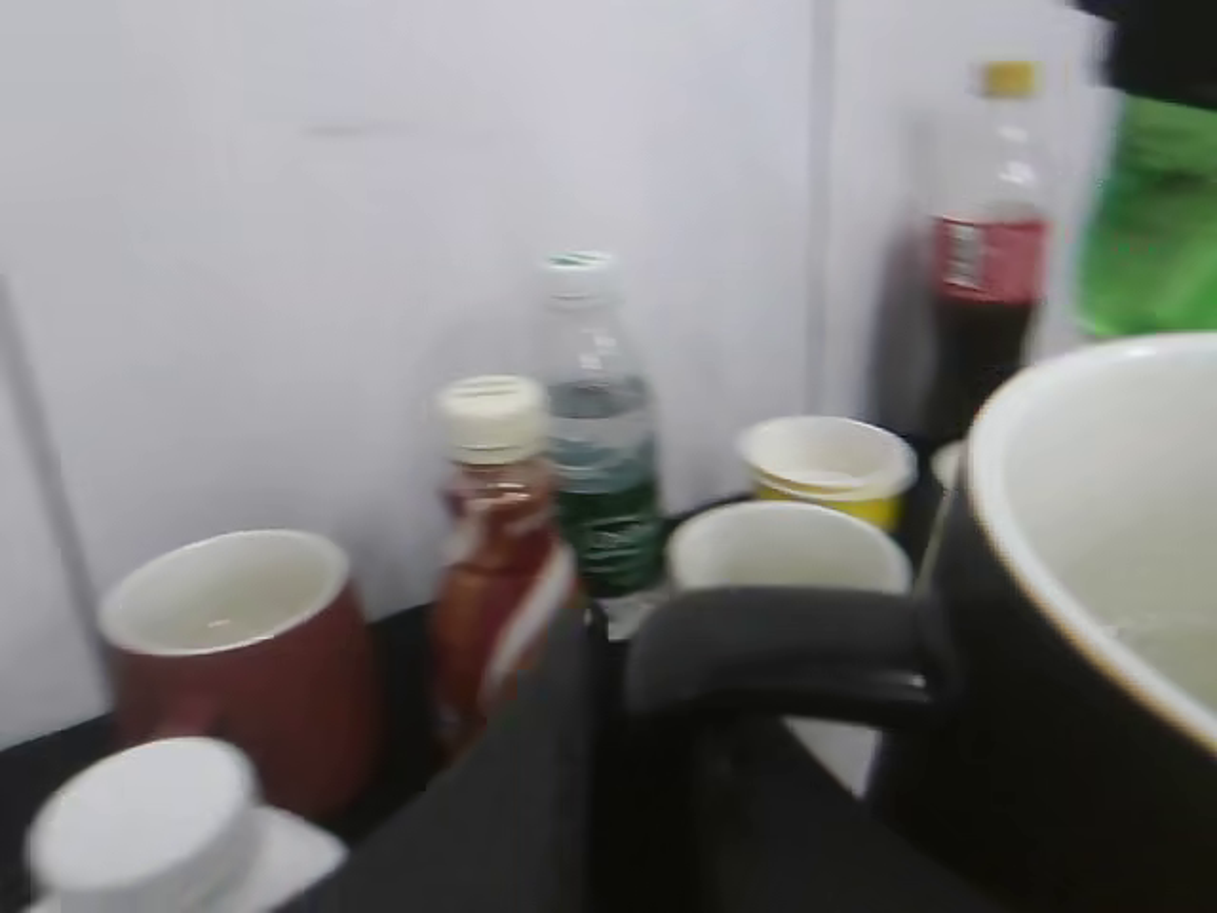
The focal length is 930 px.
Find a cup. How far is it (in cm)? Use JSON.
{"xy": [269, 689], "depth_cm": 29.2}
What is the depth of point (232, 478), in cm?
37.6
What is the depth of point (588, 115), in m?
0.413
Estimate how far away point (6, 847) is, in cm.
31.3
